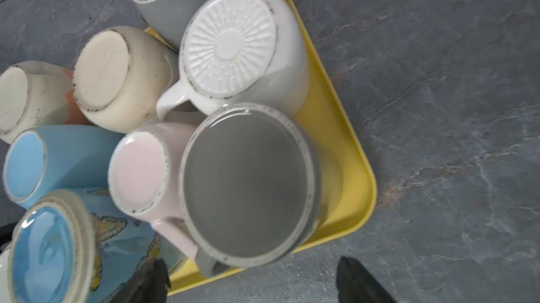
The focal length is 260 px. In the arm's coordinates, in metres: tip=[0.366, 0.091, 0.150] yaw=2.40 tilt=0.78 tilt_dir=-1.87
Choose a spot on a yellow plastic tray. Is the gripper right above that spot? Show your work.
Yellow plastic tray: at (323, 120)
Going straight down, the gripper lands at: (276, 249)
Offset right in the image ≈ 0.014 m
Offset up in the image ≈ 0.079 m
Image right, in the arm's axes = (cos(yaw), sin(yaw)) = (cos(2.40), sin(2.40)) = (-0.737, 0.675)
Image up, in the arm's axes = (-sin(yaw), cos(yaw)) = (-0.675, -0.737)
Move = offset right × image right + offset up × image up = 0.014 × (-0.737, 0.675) + 0.079 × (-0.675, -0.737) = (-0.064, -0.049) m
Goal = tip + move = (0.366, 0.091) + (-0.064, -0.049) = (0.302, 0.042) m
Distance to move = √((-0.064)² + (-0.049)²) = 0.081 m
Lined up (within 0.02 m)? 0.081 ≥ 0.02, so no
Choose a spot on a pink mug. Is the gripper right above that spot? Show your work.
Pink mug: at (146, 159)
Going straight down, the gripper lands at: (276, 249)
Offset right in the image ≈ -0.085 m
Offset up in the image ≈ 0.043 m
Image right, in the arm's axes = (cos(yaw), sin(yaw)) = (cos(2.40), sin(2.40)) = (-0.737, 0.675)
Image up, in the arm's axes = (-sin(yaw), cos(yaw)) = (-0.675, -0.737)
Move = offset right × image right + offset up × image up = -0.085 × (-0.737, 0.675) + 0.043 × (-0.675, -0.737) = (0.034, -0.089) m
Goal = tip + move = (0.366, 0.091) + (0.034, -0.089) = (0.400, 0.002) m
Distance to move = √(0.034² + (-0.089)²) = 0.095 m
Lined up (within 0.02 m)? 0.095 ≥ 0.02, so no
